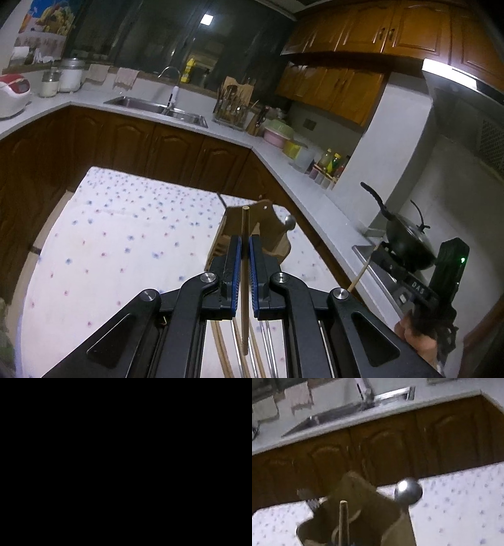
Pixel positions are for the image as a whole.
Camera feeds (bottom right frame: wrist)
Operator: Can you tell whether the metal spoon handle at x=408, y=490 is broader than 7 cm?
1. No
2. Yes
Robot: 1
